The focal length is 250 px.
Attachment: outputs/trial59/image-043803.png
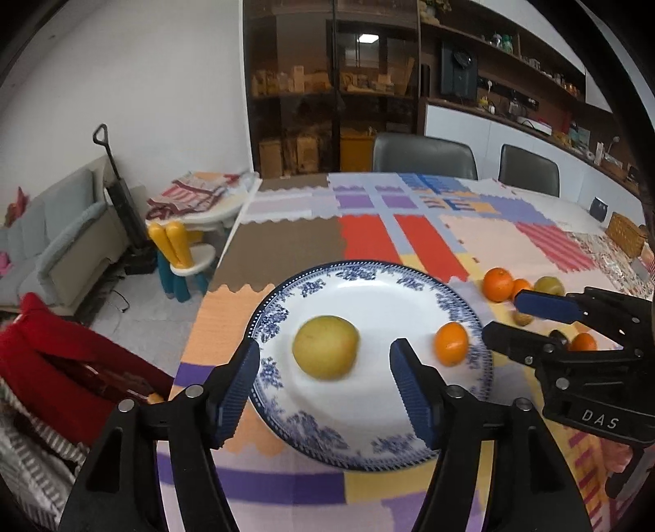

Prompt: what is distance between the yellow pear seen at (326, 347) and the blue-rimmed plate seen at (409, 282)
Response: The 3D distance between the yellow pear seen at (326, 347) and the blue-rimmed plate seen at (409, 282) comes to 13.9 cm.

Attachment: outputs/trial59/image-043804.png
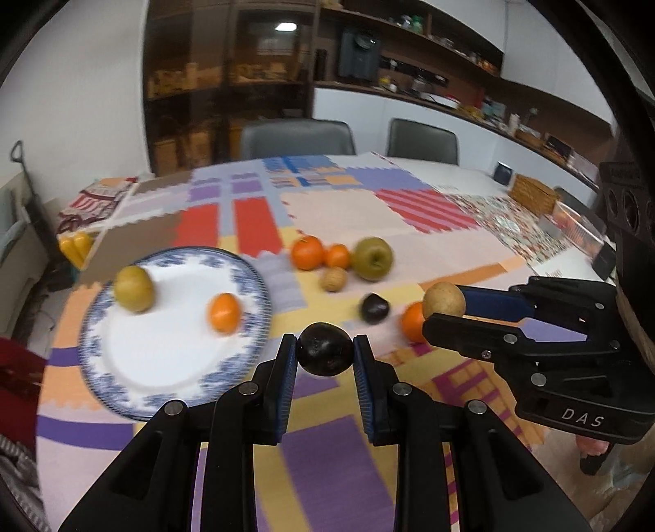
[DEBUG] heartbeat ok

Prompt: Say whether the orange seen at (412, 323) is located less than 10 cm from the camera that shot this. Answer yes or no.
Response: no

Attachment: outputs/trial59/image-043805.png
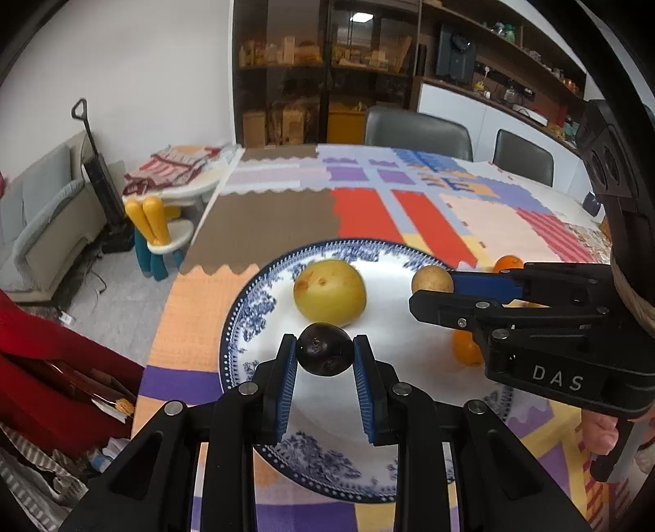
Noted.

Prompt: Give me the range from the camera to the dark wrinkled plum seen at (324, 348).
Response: Relative to the camera, the dark wrinkled plum seen at (324, 348) sits at a depth of 10.7 cm.

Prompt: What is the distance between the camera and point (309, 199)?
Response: Along the camera's viewing axis, point (309, 199) is 32.8 cm out.

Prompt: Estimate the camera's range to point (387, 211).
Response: The distance from the camera to point (387, 211) comes out to 31.6 cm.

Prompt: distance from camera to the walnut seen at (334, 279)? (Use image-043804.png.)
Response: The distance from the camera to the walnut seen at (334, 279) comes out to 25.7 cm.

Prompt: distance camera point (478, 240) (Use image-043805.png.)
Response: From where the picture was taken, point (478, 240) is about 28.7 cm away.

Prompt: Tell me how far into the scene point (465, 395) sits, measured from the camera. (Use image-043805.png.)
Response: Point (465, 395) has a depth from the camera of 13.9 cm.

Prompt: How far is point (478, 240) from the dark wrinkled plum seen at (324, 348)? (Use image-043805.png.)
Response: The Euclidean distance from point (478, 240) to the dark wrinkled plum seen at (324, 348) measures 28.3 cm.

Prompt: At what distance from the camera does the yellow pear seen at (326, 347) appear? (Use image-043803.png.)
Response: The yellow pear seen at (326, 347) sits 16.7 cm from the camera.

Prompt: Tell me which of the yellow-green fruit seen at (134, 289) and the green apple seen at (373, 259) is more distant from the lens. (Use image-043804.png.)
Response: Comparing the green apple seen at (373, 259) and the yellow-green fruit seen at (134, 289), the more distant object is the green apple.

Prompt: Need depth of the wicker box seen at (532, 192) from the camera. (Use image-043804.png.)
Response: The distance between the lens and the wicker box seen at (532, 192) is 60.6 cm.

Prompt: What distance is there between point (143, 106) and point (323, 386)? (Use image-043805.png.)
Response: From point (143, 106) to point (323, 386) it is 175.9 cm.

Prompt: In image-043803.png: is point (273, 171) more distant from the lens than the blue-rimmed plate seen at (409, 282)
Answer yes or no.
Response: yes

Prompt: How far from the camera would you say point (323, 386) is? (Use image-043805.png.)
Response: Point (323, 386) lies at roughly 14.9 cm from the camera.

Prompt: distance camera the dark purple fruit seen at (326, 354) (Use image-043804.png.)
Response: The dark purple fruit seen at (326, 354) is at a depth of 11.2 cm.

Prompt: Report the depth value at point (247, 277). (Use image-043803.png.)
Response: The camera sees point (247, 277) at a depth of 29.1 cm.

